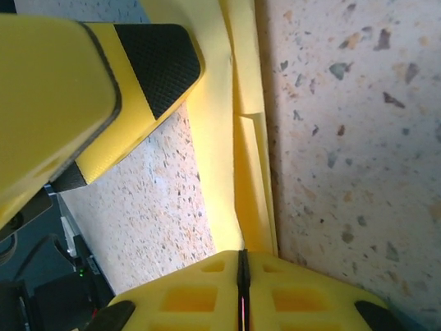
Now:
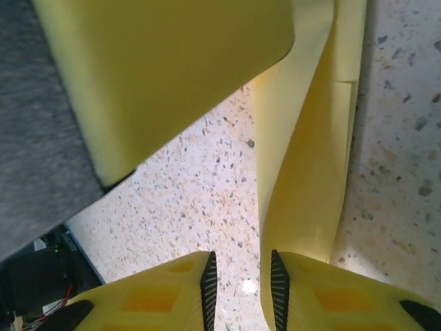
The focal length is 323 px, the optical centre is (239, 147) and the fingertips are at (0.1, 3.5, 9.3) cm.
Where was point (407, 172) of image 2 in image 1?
[328, 215]
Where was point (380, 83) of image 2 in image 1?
[290, 113]
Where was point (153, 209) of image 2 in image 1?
[143, 239]
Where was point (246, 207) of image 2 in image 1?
[206, 242]
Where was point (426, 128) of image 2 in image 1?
[337, 165]
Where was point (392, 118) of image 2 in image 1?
[306, 153]
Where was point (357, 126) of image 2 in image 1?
[278, 162]
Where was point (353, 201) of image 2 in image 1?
[288, 243]
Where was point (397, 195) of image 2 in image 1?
[324, 239]
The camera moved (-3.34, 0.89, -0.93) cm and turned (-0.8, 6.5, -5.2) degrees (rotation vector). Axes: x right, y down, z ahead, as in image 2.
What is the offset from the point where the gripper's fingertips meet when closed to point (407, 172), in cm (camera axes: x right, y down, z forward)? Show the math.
Same point in image 1: (328, 215)
Lens distortion: small
Without the rotation = (328, 215) rotated by (0.8, -6.5, 5.2) degrees = (283, 215)
Disparity in x = 283 - 407 = -124 px
Pixels from centre = 283 - 239 = 44 px
Depth = (focal length * move right - pixels from centre * move ahead) / disparity = (323 * (-3.34) - 44 * (-0.93)) / (-124) = (-1078.82 - (-40.92)) / (-124) = -1037.9 / (-124) = 8.4 cm
Right of the camera = (x - centre x) * depth / focal length = (407 - 239) * 8.4 / 323 = 4.4 cm
Down from the camera = (y - centre y) * depth / focal length = (172 - 147) * 8.4 / 323 = 0.7 cm
Offset = (right, down, depth) - fingertips = (4.4, 0.7, 8.4) - (0.1, 3.5, 9.3) = (4.3, -2.8, -0.9) cm
If I closed now, would that point be between the fingertips? no
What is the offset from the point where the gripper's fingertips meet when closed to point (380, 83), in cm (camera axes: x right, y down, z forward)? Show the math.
Same point in image 1: (290, 113)
Lens distortion: small
Without the rotation = (290, 113) rotated by (0.8, -6.5, 5.2) degrees = (256, 112)
Disparity in x = 256 - 380 = -124 px
Pixels from centre = 256 - 239 = 17 px
Depth = (focal length * move right - pixels from centre * move ahead) / disparity = (323 * (-3.34) - 17 * (-0.93)) / (-124) = (-1078.82 - (-15.81)) / (-124) = -1063.01 / (-124) = 8.6 cm
Right of the camera = (x - centre x) * depth / focal length = (380 - 239) * 8.6 / 323 = 3.8 cm
Down from the camera = (y - centre y) * depth / focal length = (83 - 147) * 8.6 / 323 = -1.7 cm
Offset = (right, down, depth) - fingertips = (3.8, -1.7, 8.6) - (0.1, 3.5, 9.3) = (3.7, -5.2, -0.7) cm
If I closed now, would that point be between the fingertips? no
